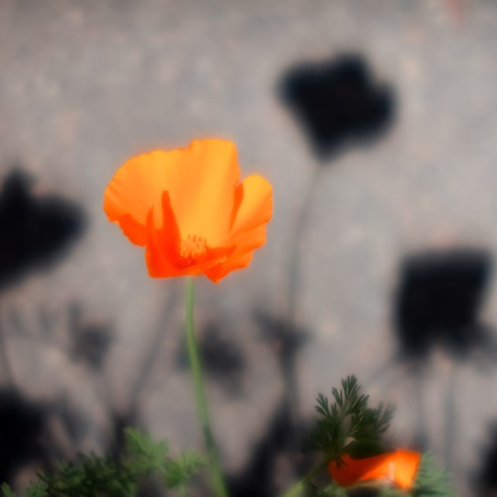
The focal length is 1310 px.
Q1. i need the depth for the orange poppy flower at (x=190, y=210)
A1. Around 40.9 cm.

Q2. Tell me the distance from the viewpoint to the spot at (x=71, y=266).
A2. Around 46.9 cm.

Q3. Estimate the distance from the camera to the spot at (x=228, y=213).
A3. Around 40.6 cm.

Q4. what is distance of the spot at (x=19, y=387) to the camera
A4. Around 47.8 cm.

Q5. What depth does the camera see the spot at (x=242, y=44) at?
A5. Around 47.5 cm.

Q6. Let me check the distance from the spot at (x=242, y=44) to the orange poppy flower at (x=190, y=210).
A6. Around 9.1 cm.

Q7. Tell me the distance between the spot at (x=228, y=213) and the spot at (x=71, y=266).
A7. Around 9.0 cm.

